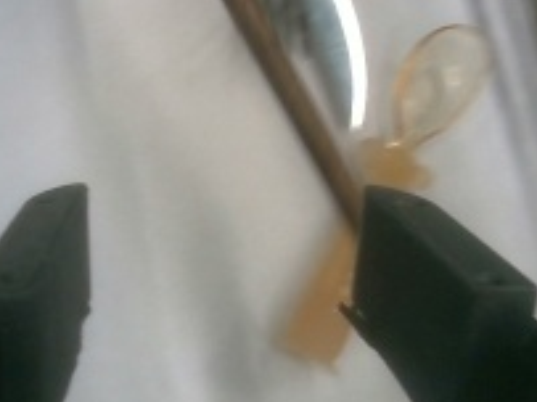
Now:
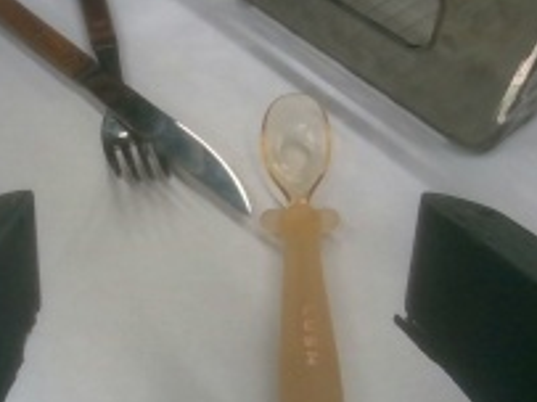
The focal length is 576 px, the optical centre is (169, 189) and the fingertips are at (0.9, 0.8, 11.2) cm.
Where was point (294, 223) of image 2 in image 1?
[388, 166]
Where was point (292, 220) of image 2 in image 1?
[387, 162]
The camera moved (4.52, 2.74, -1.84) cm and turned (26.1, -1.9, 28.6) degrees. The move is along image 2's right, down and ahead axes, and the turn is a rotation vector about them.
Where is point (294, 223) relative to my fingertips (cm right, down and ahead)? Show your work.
Same point in image 1: (388, 166)
Lens distortion: small
Without the rotation = (388, 166) rotated by (-26.1, 1.9, -28.6) degrees = (447, 313)
Disparity in x = 447 - 294 = 153 px
Pixels from centre = 447 - 169 = 278 px
Depth = (focal length · move right - pixels from centre · move ahead) / disparity = (576 · 4.52 - 278 · (-1.84)) / 153 = (2603.52 - (-511.52)) / 153 = 3115.04 / 153 = 20.4 cm
Right of the camera = (x - centre x) · depth / focal length = (294 - 169) · 20.4 / 576 = 4.4 cm
Down from the camera = (y - centre y) · depth / focal length = (223 - 189) · 20.4 / 576 = 1.2 cm
From the fingertips = (right, down, depth) - fingertips = (4.4, 1.2, 20.4) - (0.9, 0.8, 11.2) = (3.5, 0.4, 9.2) cm
Would closing now pinch that exact spot? no
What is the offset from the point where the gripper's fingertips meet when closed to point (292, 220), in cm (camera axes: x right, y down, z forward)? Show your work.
Same point in image 1: (387, 162)
Lens distortion: small
Without the rotation = (387, 162) rotated by (-26.1, 1.9, -28.6) degrees = (443, 310)
Disparity in x = 443 - 292 = 151 px
Pixels from centre = 443 - 169 = 274 px
Depth = (focal length · move right - pixels from centre · move ahead) / disparity = (576 · 4.52 - 274 · (-1.84)) / 151 = (2603.52 - (-504.16)) / 151 = 3107.68 / 151 = 20.6 cm
Right of the camera = (x - centre x) · depth / focal length = (292 - 169) · 20.6 / 576 = 4.4 cm
Down from the camera = (y - centre y) · depth / focal length = (220 - 189) · 20.6 / 576 = 1.1 cm
From the fingertips = (right, down, depth) - fingertips = (4.4, 1.1, 20.6) - (0.9, 0.8, 11.2) = (3.5, 0.3, 9.4) cm
Would closing now pinch that exact spot? no
